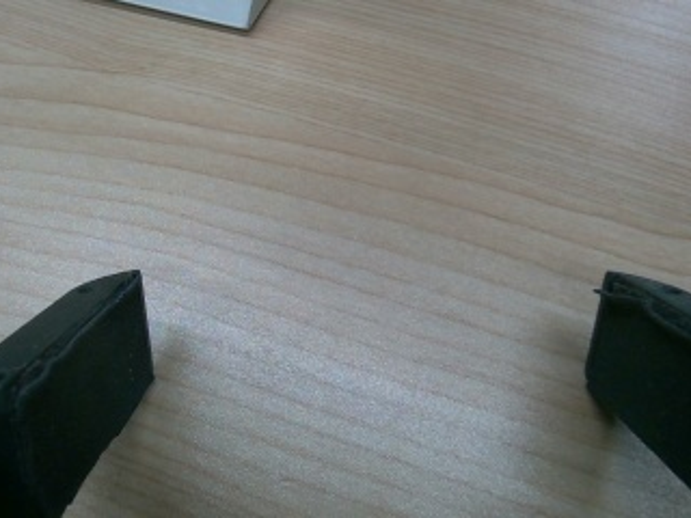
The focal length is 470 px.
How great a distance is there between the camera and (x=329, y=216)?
0.374ft

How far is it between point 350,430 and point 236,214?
0.186 feet

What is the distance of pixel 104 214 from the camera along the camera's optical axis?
0.113 meters

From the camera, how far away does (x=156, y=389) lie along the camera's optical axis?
9.5 centimetres

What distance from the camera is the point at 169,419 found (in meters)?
0.092

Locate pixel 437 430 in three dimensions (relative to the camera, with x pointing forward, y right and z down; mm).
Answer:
(93, 18, 34)

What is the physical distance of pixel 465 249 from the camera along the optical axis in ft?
0.365

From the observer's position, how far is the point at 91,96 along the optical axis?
0.425 feet

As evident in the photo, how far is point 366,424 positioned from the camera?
0.093 meters

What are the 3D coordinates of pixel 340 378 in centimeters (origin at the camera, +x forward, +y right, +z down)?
(9.7, -0.1, 2.5)

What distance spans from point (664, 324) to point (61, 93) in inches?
5.95

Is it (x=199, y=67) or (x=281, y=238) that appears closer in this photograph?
(x=281, y=238)

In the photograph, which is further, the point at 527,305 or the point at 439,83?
the point at 439,83

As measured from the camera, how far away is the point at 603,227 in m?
0.115

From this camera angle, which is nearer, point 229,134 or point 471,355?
point 471,355

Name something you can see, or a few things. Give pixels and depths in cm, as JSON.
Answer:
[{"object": "table", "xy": [357, 162], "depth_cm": 12.1}]

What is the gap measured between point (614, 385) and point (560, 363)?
21 millimetres

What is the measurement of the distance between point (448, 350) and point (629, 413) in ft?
0.112
